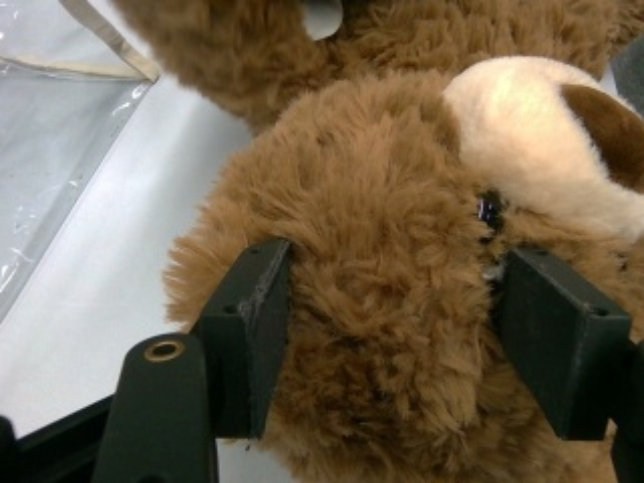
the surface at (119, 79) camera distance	30 centimetres
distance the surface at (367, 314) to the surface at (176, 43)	13 centimetres
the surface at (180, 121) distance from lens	27 centimetres
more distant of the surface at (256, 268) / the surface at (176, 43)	The surface at (176, 43)
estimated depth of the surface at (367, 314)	9 centimetres
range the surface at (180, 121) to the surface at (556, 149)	24 centimetres
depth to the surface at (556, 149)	8 centimetres
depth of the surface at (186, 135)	26 centimetres
